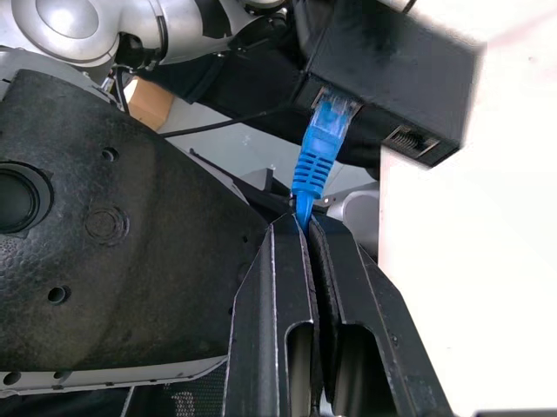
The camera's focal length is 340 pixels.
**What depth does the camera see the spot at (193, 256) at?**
Approximately 26.7 cm.

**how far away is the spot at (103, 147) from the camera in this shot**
Around 21.6 cm.

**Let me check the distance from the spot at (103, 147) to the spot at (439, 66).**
19.5 cm

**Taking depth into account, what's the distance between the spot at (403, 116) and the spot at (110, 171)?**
Somewhere around 18.4 cm.

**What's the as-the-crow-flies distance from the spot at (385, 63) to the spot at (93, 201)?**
My estimate is 18.1 cm.

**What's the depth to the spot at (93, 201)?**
Depth: 20.7 cm.

